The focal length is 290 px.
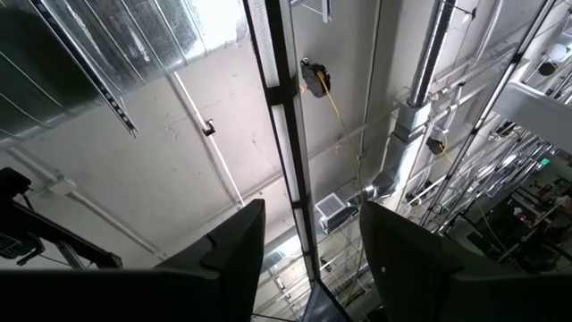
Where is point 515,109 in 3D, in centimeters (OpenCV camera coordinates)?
(339.6, -78.1, 426.4)

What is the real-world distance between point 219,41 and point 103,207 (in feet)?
6.007

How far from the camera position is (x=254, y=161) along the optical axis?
3036 millimetres

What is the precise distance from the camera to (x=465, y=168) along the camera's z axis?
5.814m

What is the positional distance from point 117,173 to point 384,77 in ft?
9.303

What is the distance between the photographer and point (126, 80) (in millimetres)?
1317

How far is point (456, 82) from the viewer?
388.9 centimetres

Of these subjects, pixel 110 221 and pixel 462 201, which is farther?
pixel 462 201

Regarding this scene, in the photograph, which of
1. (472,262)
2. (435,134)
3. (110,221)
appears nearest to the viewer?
(472,262)

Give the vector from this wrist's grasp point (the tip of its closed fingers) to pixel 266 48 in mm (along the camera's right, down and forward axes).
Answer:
(-93, -497, 1114)

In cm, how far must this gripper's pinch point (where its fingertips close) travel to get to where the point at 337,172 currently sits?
407.0

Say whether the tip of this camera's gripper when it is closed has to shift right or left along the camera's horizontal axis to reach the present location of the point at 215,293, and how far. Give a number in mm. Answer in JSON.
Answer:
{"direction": "left", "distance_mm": 24}

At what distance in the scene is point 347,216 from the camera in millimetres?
4179

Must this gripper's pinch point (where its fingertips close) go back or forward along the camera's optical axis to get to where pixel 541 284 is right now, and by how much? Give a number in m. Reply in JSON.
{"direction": "back", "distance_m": 0.070}

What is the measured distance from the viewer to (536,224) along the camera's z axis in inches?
181.52

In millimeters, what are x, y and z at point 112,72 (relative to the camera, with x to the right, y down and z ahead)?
(-756, -392, 1251)

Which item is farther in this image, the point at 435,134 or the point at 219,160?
the point at 435,134

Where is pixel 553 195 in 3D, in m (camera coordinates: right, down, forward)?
(4.744, 0.588, 5.104)

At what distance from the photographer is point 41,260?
2220 mm

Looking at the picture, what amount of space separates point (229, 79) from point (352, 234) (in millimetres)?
3978

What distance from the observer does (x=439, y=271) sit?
0.060 meters

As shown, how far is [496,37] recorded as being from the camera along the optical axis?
11.978 ft

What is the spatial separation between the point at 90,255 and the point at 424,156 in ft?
17.372

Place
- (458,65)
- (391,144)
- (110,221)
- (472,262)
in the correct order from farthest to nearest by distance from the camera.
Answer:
(391,144), (458,65), (110,221), (472,262)

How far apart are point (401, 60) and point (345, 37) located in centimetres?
99.1

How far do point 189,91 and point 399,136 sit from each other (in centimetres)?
305.3

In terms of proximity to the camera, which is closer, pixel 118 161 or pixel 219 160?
pixel 118 161
